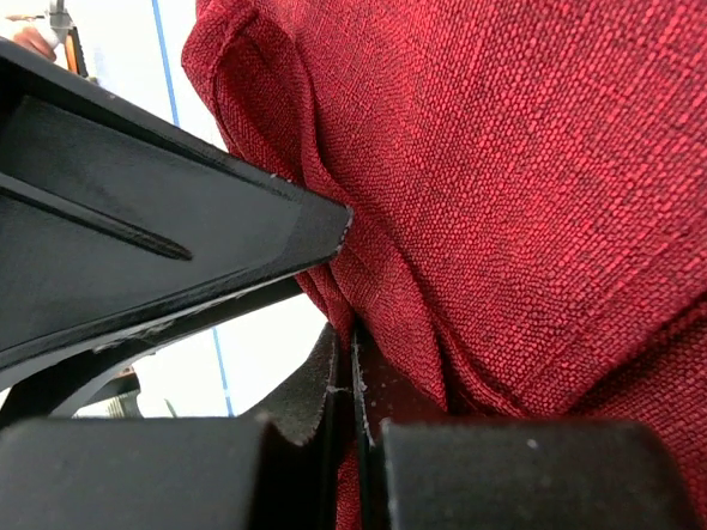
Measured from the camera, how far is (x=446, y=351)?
11.1cm

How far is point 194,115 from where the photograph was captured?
26.9cm

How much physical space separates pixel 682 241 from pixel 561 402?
3.8 cm

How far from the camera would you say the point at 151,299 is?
0.309 feet

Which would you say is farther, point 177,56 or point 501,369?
point 177,56

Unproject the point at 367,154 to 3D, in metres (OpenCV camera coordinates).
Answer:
(0.004, -0.028, 0.121)

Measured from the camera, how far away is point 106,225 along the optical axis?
0.307 ft

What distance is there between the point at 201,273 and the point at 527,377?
70mm

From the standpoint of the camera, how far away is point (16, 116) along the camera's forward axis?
0.095 m

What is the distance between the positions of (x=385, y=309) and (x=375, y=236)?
19 mm

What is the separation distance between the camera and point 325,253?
0.104 meters

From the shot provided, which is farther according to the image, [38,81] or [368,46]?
[368,46]

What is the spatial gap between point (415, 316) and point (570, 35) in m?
0.065

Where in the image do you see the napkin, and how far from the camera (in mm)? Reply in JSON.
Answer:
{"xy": [547, 165], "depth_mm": 84}

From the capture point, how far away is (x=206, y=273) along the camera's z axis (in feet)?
0.316

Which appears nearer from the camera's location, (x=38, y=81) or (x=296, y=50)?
(x=38, y=81)

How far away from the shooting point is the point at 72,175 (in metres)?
0.095

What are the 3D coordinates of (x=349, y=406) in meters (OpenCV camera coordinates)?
(-0.001, 0.035, 0.116)
